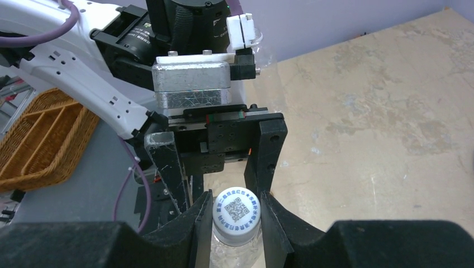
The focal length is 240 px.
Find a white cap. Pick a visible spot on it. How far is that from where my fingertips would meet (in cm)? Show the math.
Where the fingertips would meet: pixel (237, 196), depth ~ 14.6 cm
White cap: pixel (236, 207), depth ~ 12.7 cm
Forward = object depth - fingertip depth = 12.7 - 14.6 = -1.9 cm
Right of the fingertips ~ 0.0 cm
Down from the fingertips ~ 0.1 cm
Distance = sqrt(forward**2 + right**2 + down**2) = sqrt((-1.9)**2 + 0.0**2 + 0.1**2) = 1.9 cm
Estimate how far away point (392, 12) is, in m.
0.65
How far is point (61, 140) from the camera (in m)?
0.75
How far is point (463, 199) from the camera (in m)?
0.37
